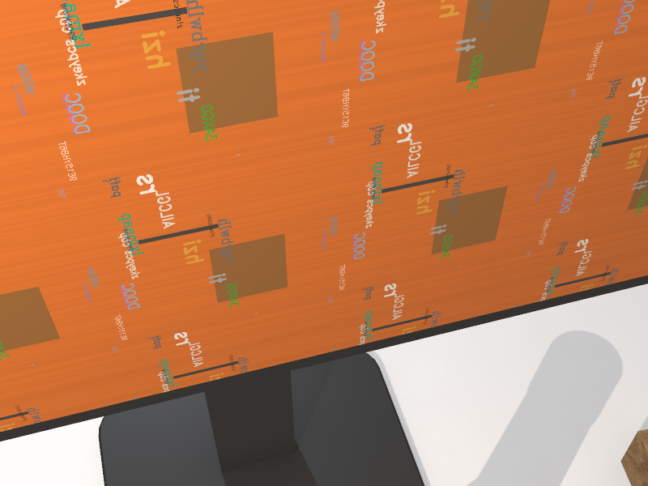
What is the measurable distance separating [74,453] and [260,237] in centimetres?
30.9

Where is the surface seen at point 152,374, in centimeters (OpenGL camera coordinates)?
(-9.7, -7.4, -48.3)

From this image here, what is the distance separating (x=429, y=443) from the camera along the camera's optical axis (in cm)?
64.2

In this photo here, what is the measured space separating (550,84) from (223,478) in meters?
0.369

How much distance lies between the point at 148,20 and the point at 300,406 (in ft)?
1.303

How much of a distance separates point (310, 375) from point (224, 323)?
0.707 ft

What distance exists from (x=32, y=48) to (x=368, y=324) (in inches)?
10.41

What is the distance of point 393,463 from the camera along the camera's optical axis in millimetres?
620

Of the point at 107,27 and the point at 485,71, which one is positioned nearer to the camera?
the point at 107,27

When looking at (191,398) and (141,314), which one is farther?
(191,398)

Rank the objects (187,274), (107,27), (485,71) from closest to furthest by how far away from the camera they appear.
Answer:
(107,27)
(485,71)
(187,274)

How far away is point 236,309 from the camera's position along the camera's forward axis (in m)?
0.459

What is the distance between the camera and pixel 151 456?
0.625 meters

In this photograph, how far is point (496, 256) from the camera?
491 mm

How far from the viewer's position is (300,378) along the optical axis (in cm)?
66.7

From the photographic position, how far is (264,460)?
0.620 metres

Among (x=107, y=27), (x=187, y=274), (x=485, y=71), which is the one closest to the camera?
(x=107, y=27)

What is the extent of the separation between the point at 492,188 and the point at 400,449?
0.259 meters

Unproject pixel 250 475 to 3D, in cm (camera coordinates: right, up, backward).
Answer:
(-5.3, -16.7, -61.5)

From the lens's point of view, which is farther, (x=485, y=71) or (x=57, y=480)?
(x=57, y=480)

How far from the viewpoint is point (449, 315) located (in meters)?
0.524

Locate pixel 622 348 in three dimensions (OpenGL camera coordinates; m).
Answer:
(0.242, -0.086, -0.696)

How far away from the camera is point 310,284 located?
46.2cm
